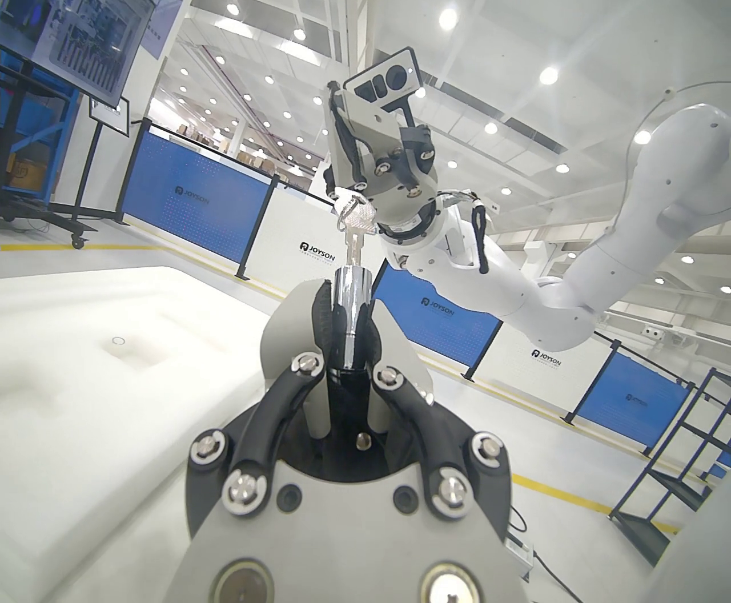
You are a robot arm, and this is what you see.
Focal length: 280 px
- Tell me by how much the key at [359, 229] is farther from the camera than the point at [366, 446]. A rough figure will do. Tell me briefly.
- Around 0.04 metres deeper.
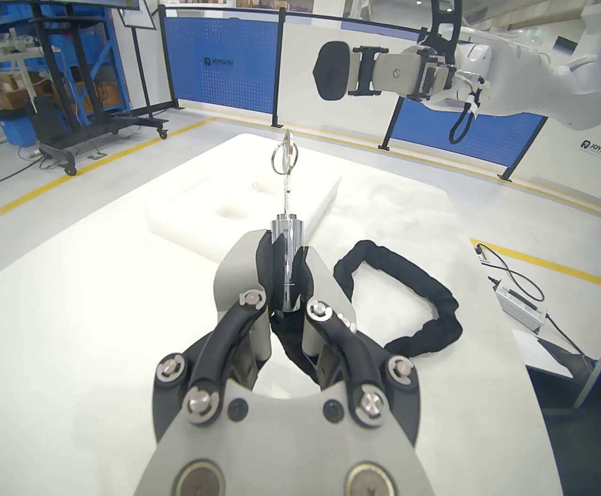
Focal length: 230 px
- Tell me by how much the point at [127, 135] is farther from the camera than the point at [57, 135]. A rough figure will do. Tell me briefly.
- Around 0.66 metres deeper.
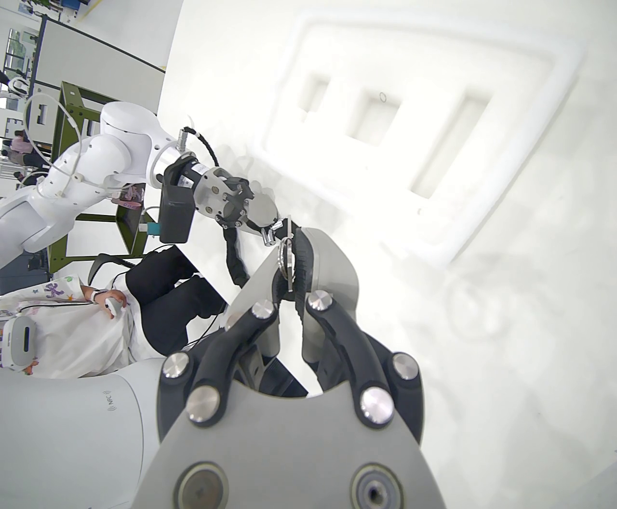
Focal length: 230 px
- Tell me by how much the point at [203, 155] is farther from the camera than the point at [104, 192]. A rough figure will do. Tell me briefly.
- Around 0.15 metres deeper.
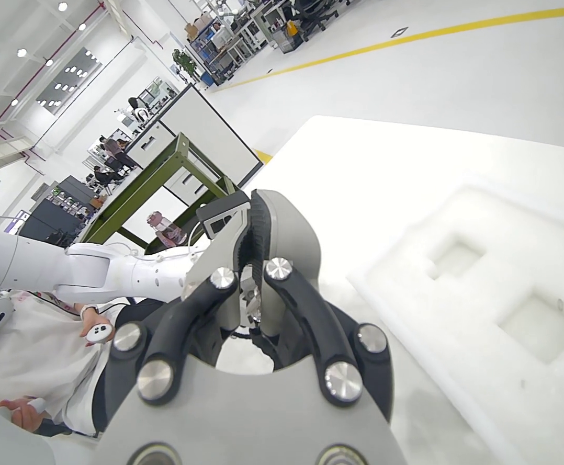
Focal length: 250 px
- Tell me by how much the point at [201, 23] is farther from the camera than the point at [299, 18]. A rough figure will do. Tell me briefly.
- Around 1.37 metres deeper.
